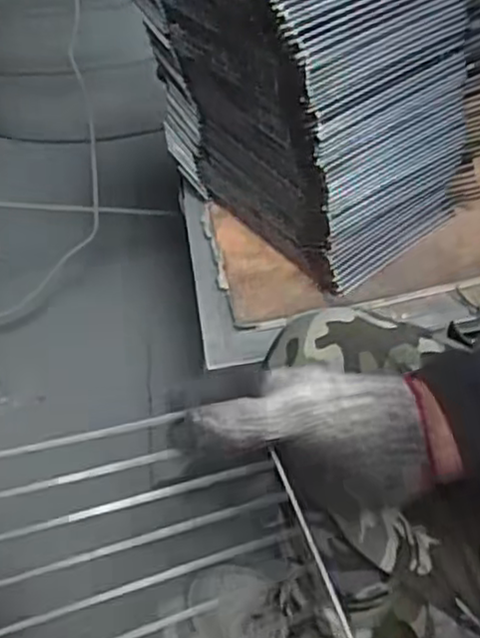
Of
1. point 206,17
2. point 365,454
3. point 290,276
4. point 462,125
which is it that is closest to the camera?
point 365,454

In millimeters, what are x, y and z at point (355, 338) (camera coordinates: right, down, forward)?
(98, 16, 614)

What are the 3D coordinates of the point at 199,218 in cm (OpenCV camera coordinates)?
(-4.9, -12.1, 86.8)

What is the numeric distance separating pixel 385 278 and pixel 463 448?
32.5cm

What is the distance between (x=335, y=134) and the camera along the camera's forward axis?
0.601m

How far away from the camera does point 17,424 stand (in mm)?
1279

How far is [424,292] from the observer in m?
0.750

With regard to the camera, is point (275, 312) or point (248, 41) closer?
point (248, 41)

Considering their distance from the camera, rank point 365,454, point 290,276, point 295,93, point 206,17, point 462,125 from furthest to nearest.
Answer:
point 290,276 > point 462,125 > point 206,17 > point 295,93 > point 365,454

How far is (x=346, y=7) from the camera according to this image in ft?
1.831

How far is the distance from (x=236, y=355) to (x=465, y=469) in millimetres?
310

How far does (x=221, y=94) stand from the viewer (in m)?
0.696

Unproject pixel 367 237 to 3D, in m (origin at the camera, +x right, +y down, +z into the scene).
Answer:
(0.134, -0.085, 0.748)

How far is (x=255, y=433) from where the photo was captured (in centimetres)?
41.8

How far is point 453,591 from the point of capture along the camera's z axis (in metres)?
0.592

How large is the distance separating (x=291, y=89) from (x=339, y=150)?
81 mm

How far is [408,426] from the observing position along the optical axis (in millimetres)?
428

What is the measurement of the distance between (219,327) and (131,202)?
1391mm

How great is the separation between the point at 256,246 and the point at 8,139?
1.211m

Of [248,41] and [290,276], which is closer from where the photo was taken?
[248,41]

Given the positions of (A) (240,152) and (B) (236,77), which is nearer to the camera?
(B) (236,77)

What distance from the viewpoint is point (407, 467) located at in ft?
1.411

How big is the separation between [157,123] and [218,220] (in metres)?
1.025
